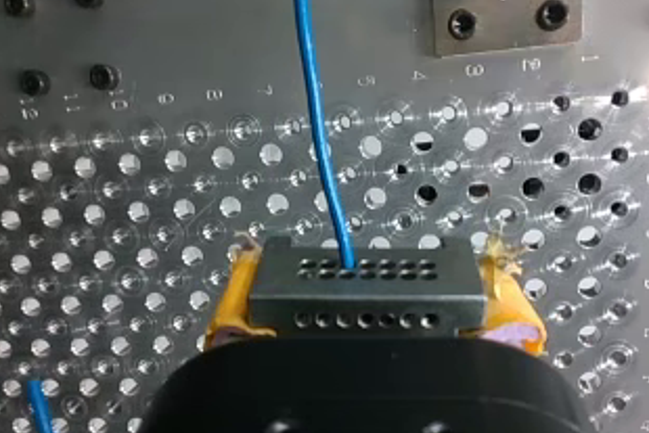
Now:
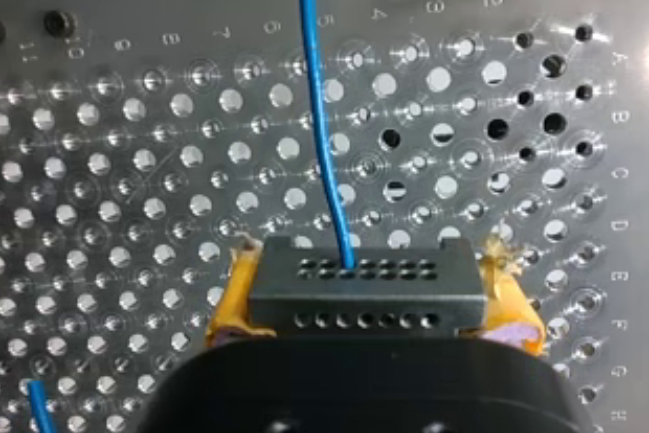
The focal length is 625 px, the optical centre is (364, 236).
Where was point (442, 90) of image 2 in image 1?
[479, 149]
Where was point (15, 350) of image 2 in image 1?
[48, 390]
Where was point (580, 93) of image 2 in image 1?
[616, 155]
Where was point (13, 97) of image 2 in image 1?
[55, 145]
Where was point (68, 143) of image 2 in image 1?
[108, 191]
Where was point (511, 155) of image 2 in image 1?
[546, 213]
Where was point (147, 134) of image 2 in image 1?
[187, 185]
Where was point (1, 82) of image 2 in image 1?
[44, 131]
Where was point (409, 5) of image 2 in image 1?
[449, 68]
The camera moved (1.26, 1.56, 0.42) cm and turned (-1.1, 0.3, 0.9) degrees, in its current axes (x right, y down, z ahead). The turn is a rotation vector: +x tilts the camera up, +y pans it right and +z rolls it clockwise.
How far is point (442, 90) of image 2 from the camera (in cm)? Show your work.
Match in image 1: (479, 149)
Lens distortion: small
With the camera's turn undone = (479, 149) rotated by (1.1, -0.3, -0.9) degrees = (474, 135)
Shift in y = 135 - 90 = 45 px
Pixels from centre = 135 - 236 = -101 px
Depth = (focal length · move down - pixels from centre · move ahead) / shift = (625 · 1.56 - (-101) · 0.42) / 45 = (975 - (-42.42)) / 45 = 1017.42 / 45 = 22.6 cm
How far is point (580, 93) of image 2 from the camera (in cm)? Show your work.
Match in image 1: (616, 155)
Lens distortion: small
With the camera's turn undone = (616, 155) rotated by (1.1, -0.3, -0.9) degrees = (611, 139)
Shift in y = 139 - 93 = 46 px
Pixels from centre = 139 - 236 = -97 px
Depth = (focal length · move down - pixels from centre · move ahead) / shift = (625 · 1.56 - (-97) · 0.42) / 46 = (975 - (-40.74)) / 46 = 1015.74 / 46 = 22.1 cm
